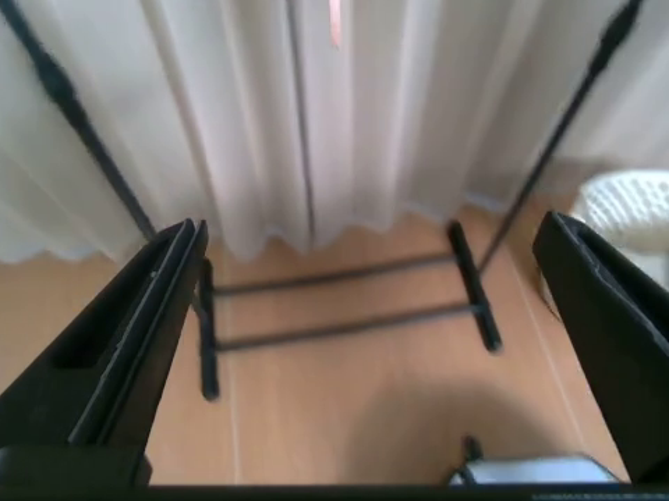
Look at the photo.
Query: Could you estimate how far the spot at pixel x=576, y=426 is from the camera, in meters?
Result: 1.13 meters from the camera.
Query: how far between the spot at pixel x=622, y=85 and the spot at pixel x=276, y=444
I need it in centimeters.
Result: roughly 120 centimeters
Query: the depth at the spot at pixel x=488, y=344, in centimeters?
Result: It's roughly 122 centimeters from the lens.
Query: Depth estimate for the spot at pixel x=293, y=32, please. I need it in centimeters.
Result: 78 centimeters, roughly.
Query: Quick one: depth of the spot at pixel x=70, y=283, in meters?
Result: The depth is 1.35 meters.
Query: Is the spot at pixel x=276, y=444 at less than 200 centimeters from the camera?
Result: Yep.
